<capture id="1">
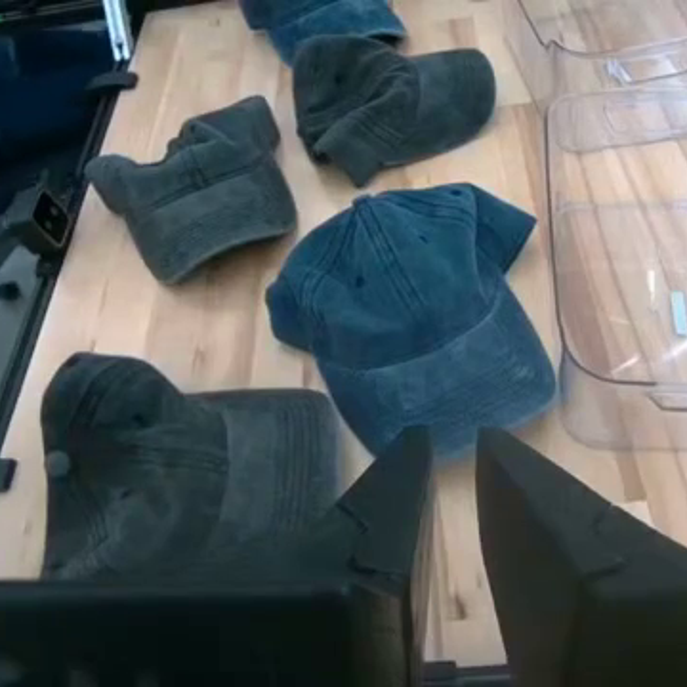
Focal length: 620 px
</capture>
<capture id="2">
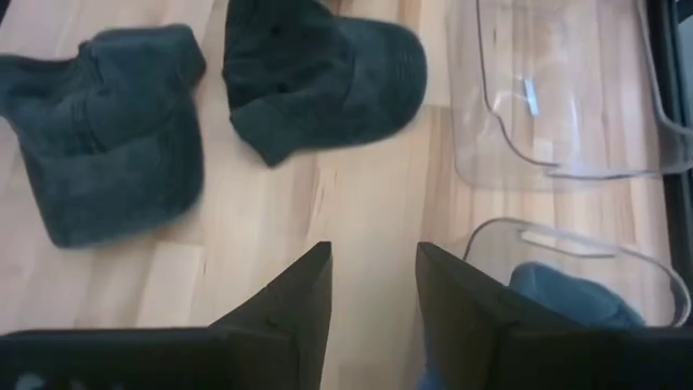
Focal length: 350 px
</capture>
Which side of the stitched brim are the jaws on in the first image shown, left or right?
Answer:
left
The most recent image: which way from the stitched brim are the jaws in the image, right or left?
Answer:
right
